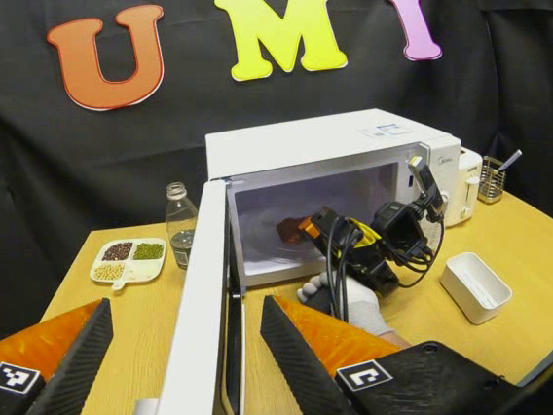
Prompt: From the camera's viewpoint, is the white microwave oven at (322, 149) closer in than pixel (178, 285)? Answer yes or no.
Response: Yes

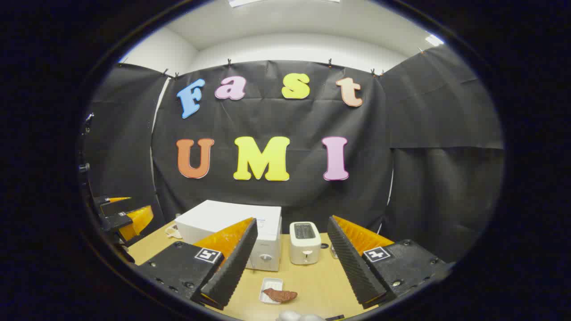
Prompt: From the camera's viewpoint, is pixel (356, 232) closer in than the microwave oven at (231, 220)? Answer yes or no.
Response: Yes

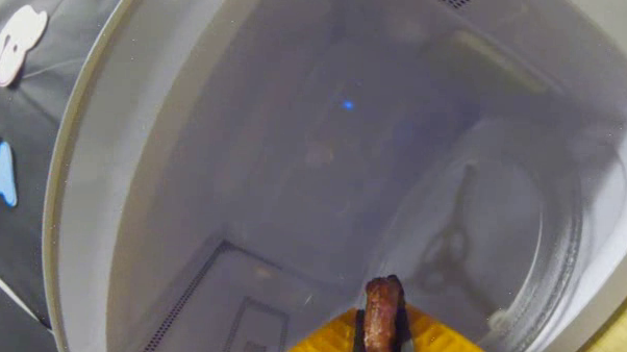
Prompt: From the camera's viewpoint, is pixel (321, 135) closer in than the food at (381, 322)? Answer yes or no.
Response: No

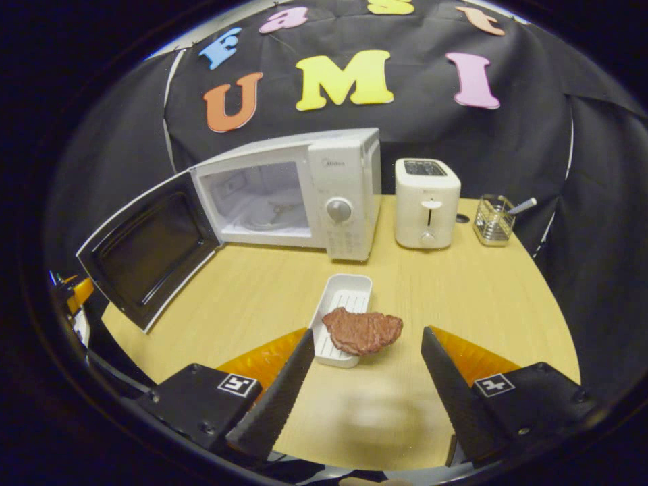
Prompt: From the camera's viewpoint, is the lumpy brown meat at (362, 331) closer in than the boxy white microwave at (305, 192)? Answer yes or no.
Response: Yes

